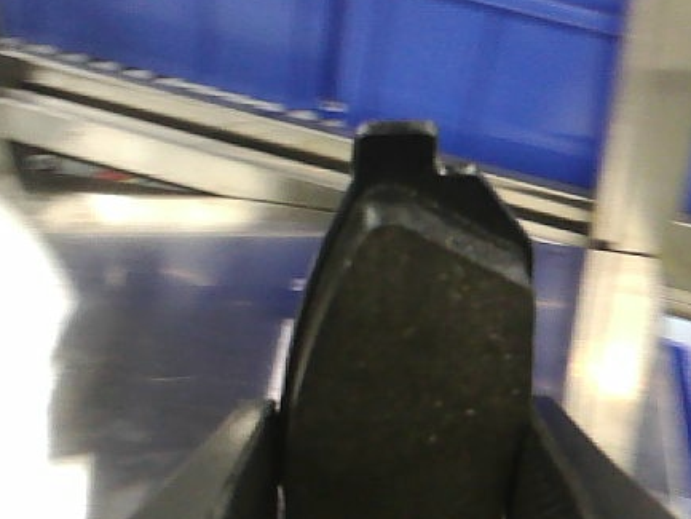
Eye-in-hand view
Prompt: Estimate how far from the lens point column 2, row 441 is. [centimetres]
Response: Maybe 47.5 centimetres.

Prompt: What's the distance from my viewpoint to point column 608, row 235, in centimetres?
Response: Point column 608, row 235 sits about 67.0 centimetres away.

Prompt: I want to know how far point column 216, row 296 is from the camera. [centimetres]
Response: Close to 60.4 centimetres.

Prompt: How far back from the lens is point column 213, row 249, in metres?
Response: The camera is 0.660 metres from point column 213, row 249.

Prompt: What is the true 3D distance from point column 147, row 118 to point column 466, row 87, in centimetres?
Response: About 31.4 centimetres apart.

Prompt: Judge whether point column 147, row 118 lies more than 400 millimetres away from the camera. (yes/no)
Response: Yes

